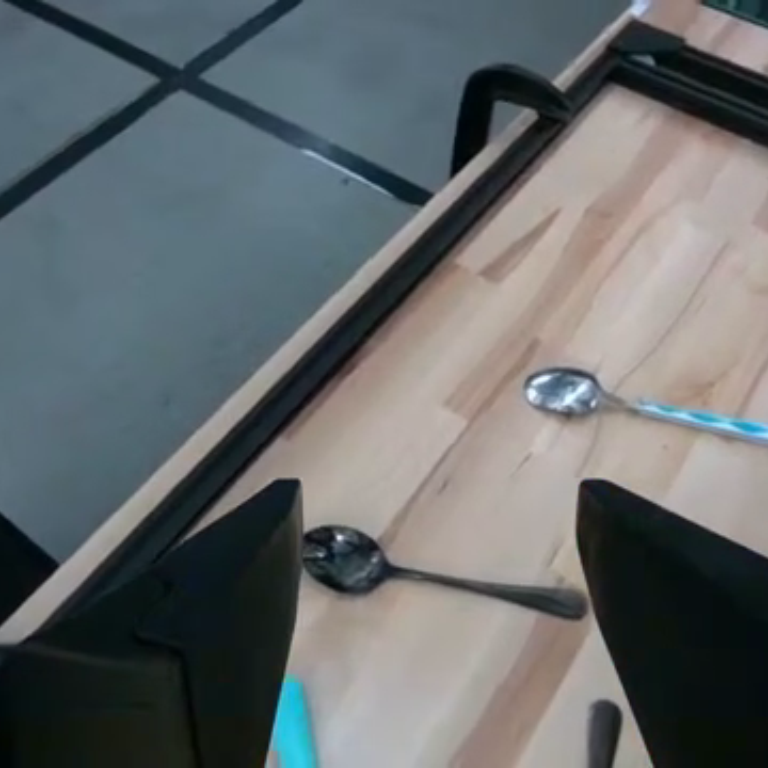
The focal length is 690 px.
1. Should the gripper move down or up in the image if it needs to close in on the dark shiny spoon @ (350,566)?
Down.
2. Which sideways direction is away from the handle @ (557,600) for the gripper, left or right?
Left.
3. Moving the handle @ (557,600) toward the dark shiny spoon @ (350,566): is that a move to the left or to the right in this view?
Left.
